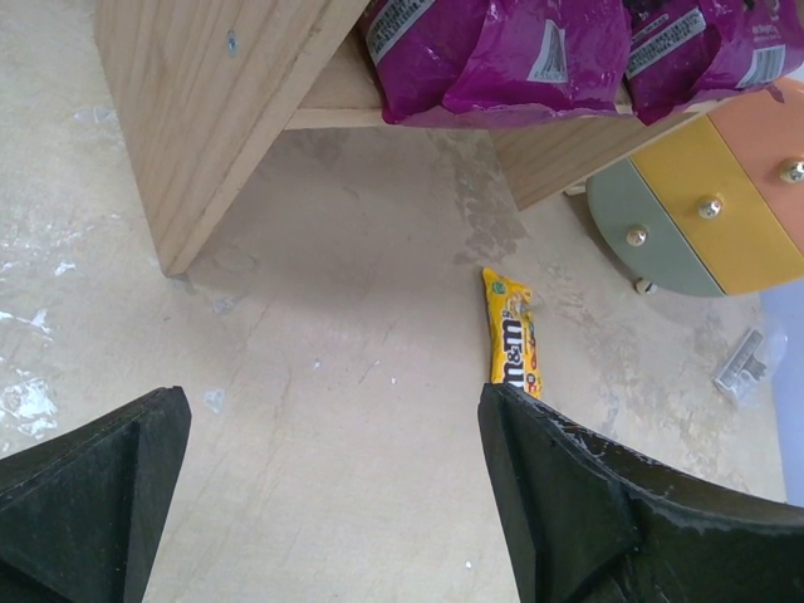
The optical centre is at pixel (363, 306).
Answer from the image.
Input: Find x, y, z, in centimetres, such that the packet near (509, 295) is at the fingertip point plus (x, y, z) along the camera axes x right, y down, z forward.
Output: [14.9, -3.5, 37.6]
